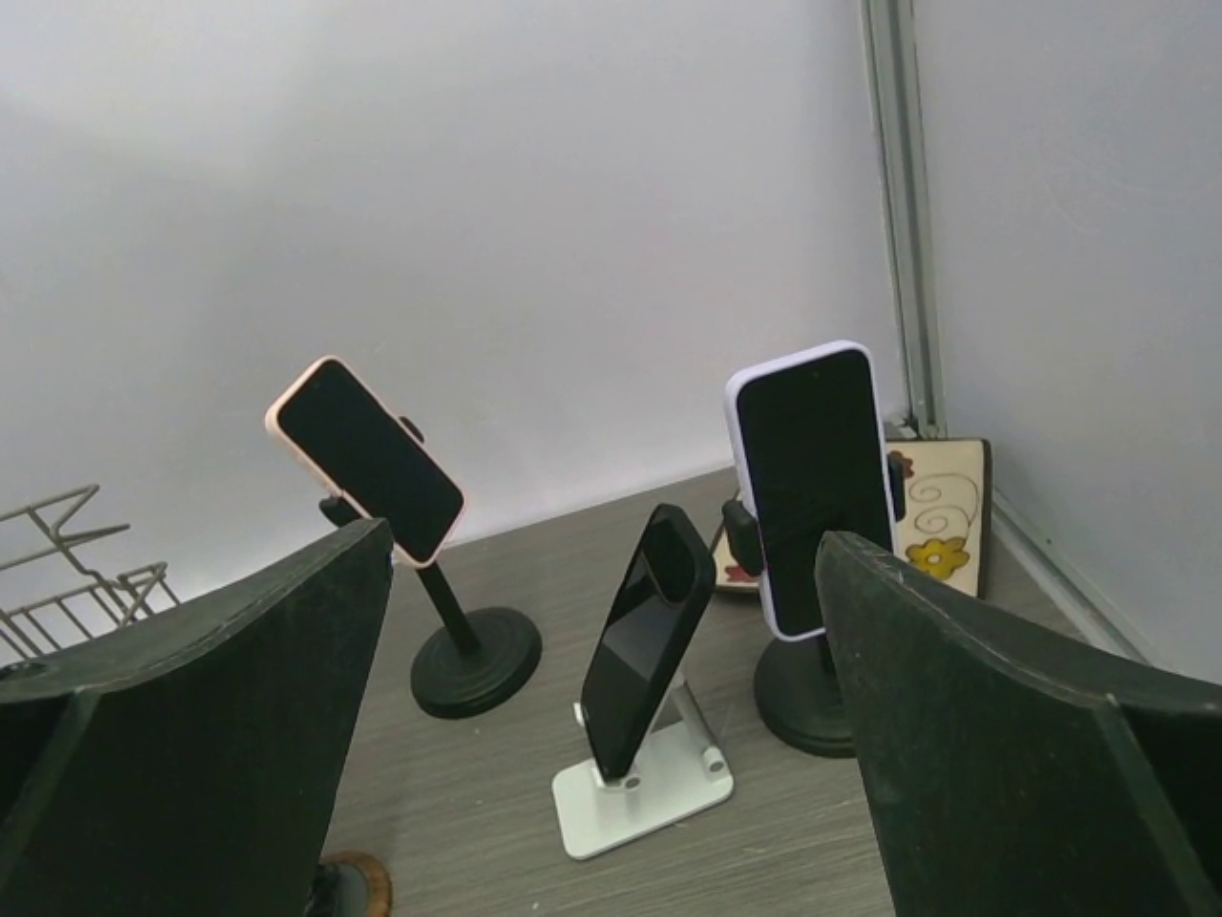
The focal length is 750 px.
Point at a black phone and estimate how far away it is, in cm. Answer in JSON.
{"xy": [804, 409], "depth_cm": 34.8}
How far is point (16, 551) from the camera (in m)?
0.816
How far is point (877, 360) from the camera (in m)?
0.770
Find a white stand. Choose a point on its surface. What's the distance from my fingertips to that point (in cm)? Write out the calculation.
Where the fingertips would meet: at (599, 548), depth ≈ 14.9 cm
White stand: at (680, 778), depth ≈ 46.7 cm
Ahead = object depth - fingertip depth = 46.7 - 14.9 = 31.8 cm
Right of the fingertips ≈ 4.5 cm
Down from the fingertips ≈ 18.3 cm
Distance = √(ahead² + right² + down²) = √(31.8² + 4.5² + 18.3²) = 37.0 cm
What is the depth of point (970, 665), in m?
0.085
